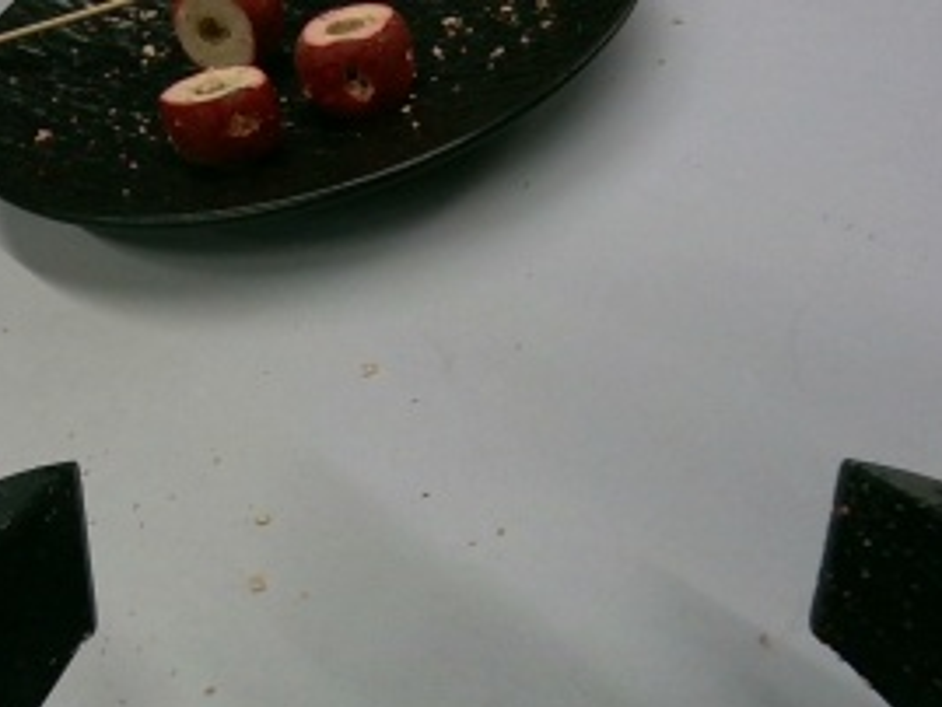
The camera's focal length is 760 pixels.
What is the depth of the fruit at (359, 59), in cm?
19.2
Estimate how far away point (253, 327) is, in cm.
17.6
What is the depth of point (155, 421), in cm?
16.5
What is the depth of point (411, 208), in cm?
18.9
